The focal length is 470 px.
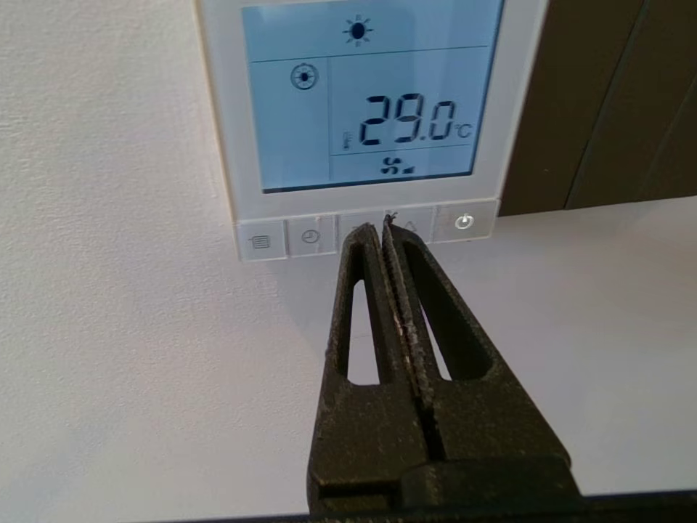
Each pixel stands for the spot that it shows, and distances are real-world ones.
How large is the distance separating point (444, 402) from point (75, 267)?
141 millimetres

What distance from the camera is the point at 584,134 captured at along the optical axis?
0.502 ft

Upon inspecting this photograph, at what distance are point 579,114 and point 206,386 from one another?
0.180 metres

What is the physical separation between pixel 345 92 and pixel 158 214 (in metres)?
0.076

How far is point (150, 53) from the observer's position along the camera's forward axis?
0.125m

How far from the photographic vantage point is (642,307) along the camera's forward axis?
22.6 centimetres

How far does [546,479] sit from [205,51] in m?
0.111

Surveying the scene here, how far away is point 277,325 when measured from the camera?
0.194m

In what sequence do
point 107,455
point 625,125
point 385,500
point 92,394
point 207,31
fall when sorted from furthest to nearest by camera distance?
1. point 107,455
2. point 92,394
3. point 625,125
4. point 207,31
5. point 385,500

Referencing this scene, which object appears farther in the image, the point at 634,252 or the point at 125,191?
the point at 634,252

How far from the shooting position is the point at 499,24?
12.0 centimetres

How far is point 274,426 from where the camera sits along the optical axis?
0.234m

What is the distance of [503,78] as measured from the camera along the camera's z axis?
0.423 feet

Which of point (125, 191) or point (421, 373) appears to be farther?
point (125, 191)

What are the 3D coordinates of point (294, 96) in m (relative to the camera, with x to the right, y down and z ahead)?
(-0.014, -0.043, 0.123)

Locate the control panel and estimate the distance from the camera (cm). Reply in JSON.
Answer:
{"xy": [357, 116], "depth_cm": 13.0}

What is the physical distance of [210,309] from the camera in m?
0.183

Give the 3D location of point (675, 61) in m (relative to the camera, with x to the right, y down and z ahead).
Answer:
(0.096, -0.059, 0.144)
